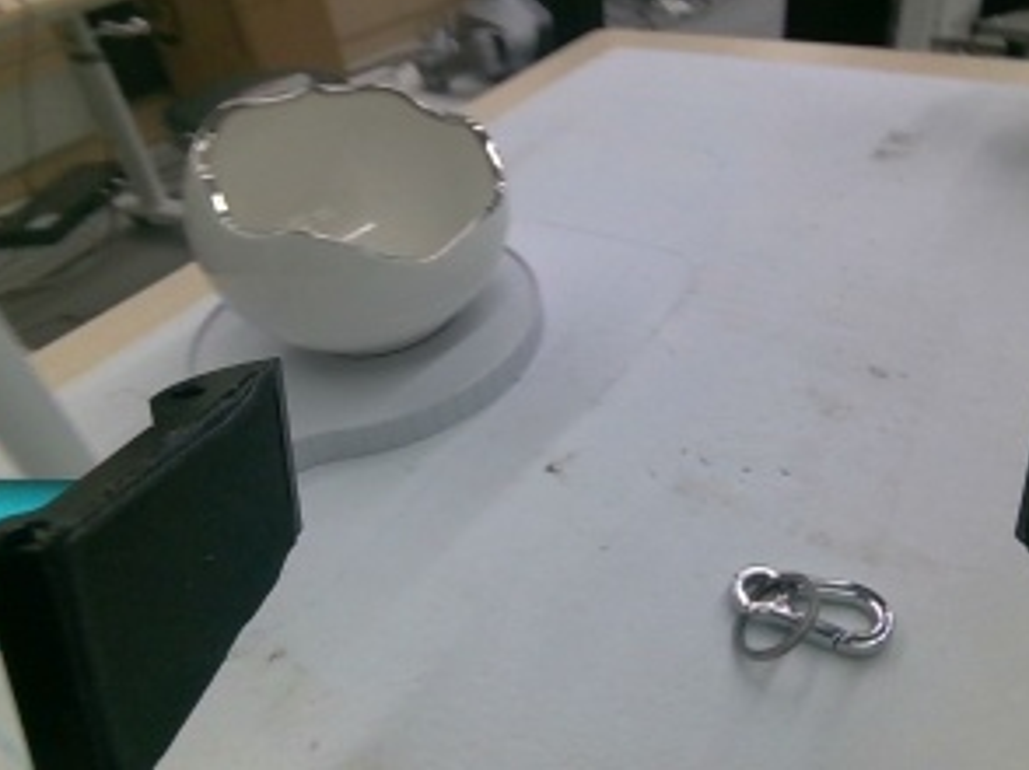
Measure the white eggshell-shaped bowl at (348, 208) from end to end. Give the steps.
Physical span ≈ 12.5 cm
Opposite edges: (187, 218), (505, 218)
Span in pixels = 505 - 187 = 318 px
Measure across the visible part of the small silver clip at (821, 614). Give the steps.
Physical span ≈ 4.6 cm
Opposite edges: (740, 614), (890, 614)
Span in pixels = 890 - 740 = 150 px
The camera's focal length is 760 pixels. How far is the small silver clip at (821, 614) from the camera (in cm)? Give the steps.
Depth = focal length * physical span / span in pixels = 760 * 4.6 / 150 = 23.3 cm
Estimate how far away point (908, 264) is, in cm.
39.4
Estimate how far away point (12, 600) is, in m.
0.053
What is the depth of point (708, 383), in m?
0.329
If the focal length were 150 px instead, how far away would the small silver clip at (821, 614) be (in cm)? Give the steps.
Depth = focal length * physical span / span in pixels = 150 * 4.6 / 150 = 4.6 cm
